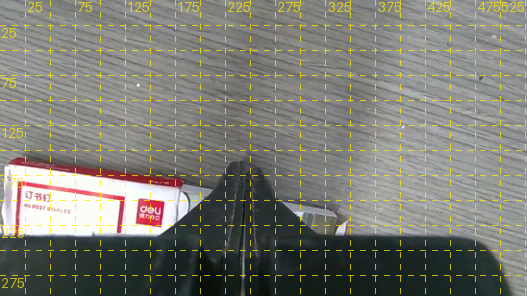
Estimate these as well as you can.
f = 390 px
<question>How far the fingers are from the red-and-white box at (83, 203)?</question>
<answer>6.2 cm.</answer>
